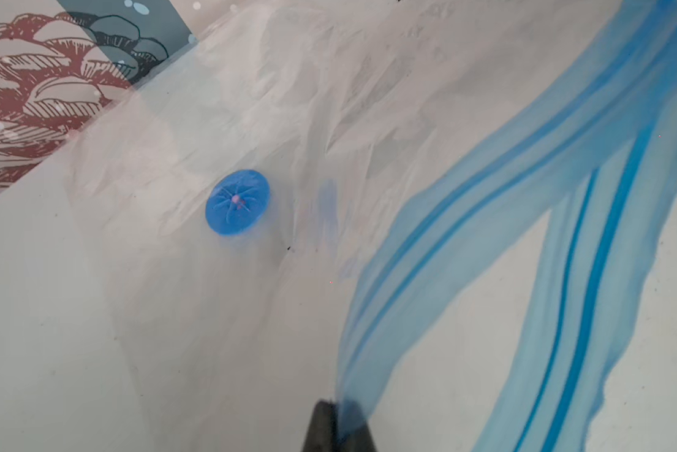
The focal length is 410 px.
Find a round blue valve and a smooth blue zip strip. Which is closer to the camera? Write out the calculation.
Round blue valve: at (237, 202), depth ≈ 32.5 cm
Smooth blue zip strip: at (641, 84), depth ≈ 27.8 cm
Depths: 27.8 < 32.5
Closer: smooth blue zip strip
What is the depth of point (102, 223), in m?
0.360
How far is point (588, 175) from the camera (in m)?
0.259
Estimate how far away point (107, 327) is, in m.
0.305
